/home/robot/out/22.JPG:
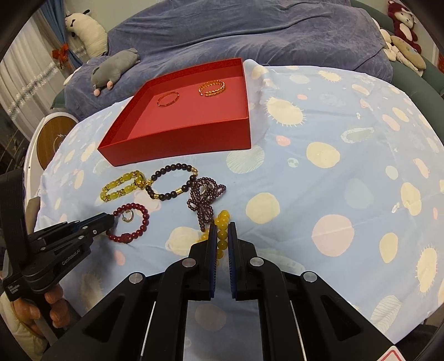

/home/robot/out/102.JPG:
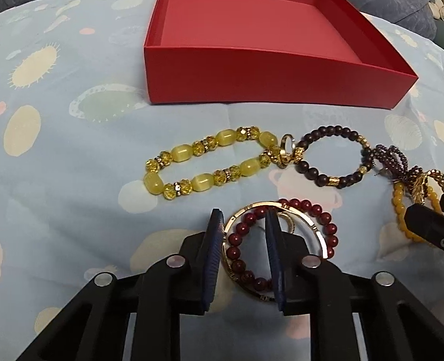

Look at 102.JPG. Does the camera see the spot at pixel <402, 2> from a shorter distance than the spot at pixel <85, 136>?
no

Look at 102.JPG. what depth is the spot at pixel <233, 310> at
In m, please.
I'd say 0.115 m.

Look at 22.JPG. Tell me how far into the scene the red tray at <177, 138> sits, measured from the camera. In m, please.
Somewhere near 0.204 m.

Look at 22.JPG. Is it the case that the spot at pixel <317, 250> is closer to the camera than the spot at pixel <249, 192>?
yes

